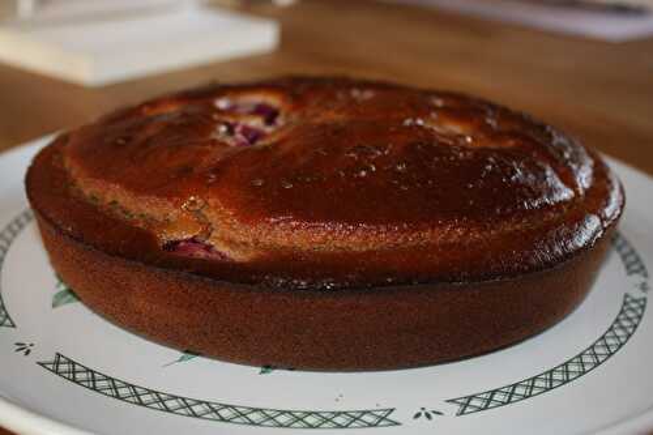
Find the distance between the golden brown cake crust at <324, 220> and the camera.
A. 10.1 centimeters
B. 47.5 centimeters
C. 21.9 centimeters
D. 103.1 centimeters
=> B. 47.5 centimeters
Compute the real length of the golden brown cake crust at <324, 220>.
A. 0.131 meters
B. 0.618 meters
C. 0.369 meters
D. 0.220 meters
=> D. 0.220 meters
